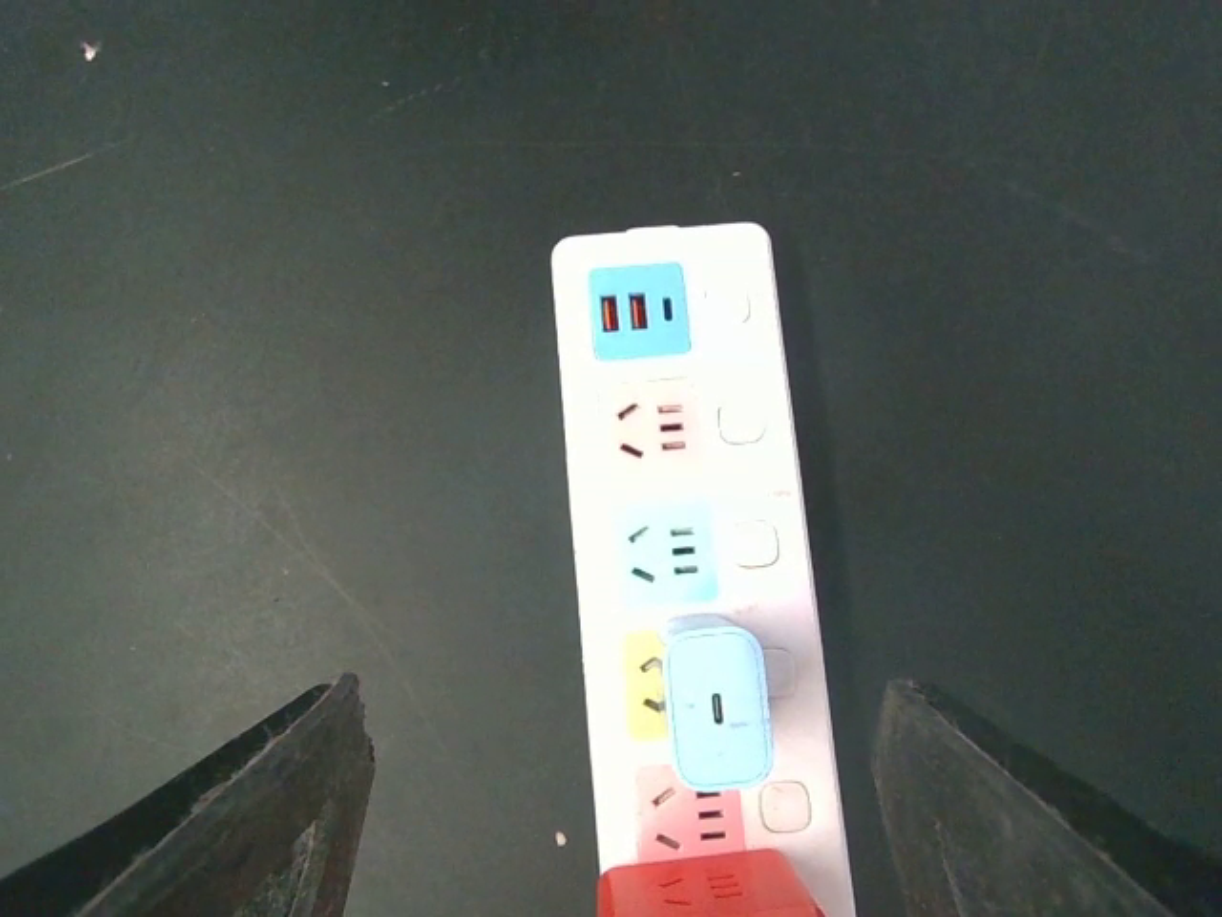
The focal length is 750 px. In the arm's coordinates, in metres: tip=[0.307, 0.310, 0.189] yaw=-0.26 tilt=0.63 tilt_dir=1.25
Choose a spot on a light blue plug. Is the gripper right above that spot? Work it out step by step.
Light blue plug: pixel (715, 658)
Spot straight below the gripper: (602, 644)
Gap right in the picture ≈ 0.029 m
Gap up in the picture ≈ -0.001 m
Picture right, in the arm's axes = (cos(yaw), sin(yaw)) = (cos(-0.26), sin(-0.26)) = (0.966, -0.257)
Picture up, in the arm's axes = (-sin(yaw), cos(yaw)) = (0.257, 0.966)
Move = gap right × picture right + gap up × picture up = 0.029 × (0.966, -0.257) + (-0.001) × (0.257, 0.966) = (0.028, -0.008) m
New position = tip + move = (0.307, 0.310) + (0.028, -0.008) = (0.335, 0.302) m
Length of the move = √(0.028² + (-0.008)²) = 0.029 m
Lined up (within 0.02 m)? 0.029 ≥ 0.02, so no
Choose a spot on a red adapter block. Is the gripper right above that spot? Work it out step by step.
Red adapter block: pixel (749, 883)
Spot straight below the gripper: (602, 644)
Gap right in the picture ≈ 0.042 m
Gap up in the picture ≈ -0.064 m
Picture right, in the arm's axes = (cos(yaw), sin(yaw)) = (cos(-0.26), sin(-0.26)) = (0.966, -0.257)
Picture up, in the arm's axes = (-sin(yaw), cos(yaw)) = (0.257, 0.966)
Move = gap right × picture right + gap up × picture up = 0.042 × (0.966, -0.257) + (-0.064) × (0.257, 0.966) = (0.024, -0.073) m
New position = tip + move = (0.307, 0.310) + (0.024, -0.073) = (0.331, 0.237) m
Length of the move = √(0.024² + (-0.073)²) = 0.077 m
Lined up (within 0.02 m)? 0.077 ≥ 0.02, so no
